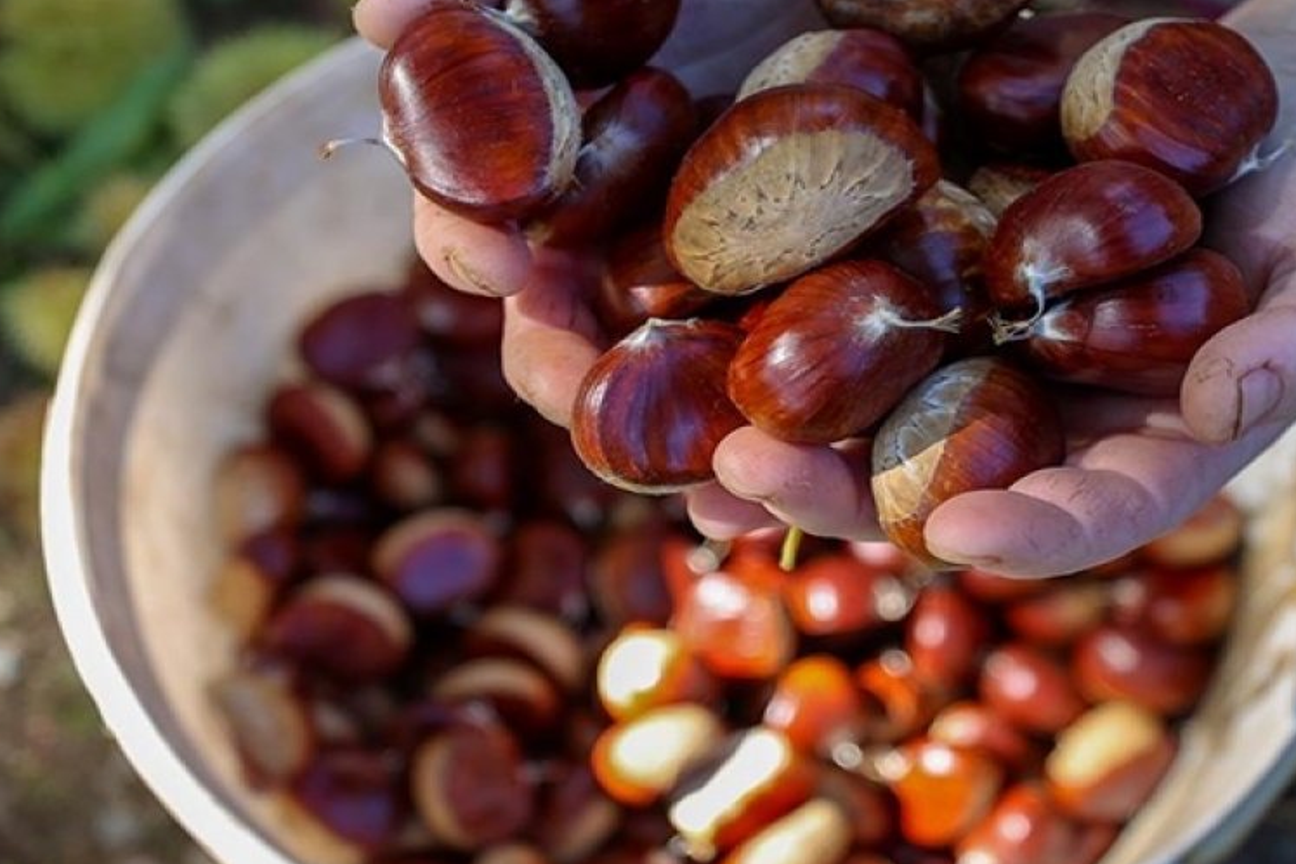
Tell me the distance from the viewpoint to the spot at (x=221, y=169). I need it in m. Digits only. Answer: 0.462
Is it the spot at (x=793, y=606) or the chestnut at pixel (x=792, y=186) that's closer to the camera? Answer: chestnut at pixel (x=792, y=186)
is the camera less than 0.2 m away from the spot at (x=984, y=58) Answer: Nope.
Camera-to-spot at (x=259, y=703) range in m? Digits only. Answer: 0.450
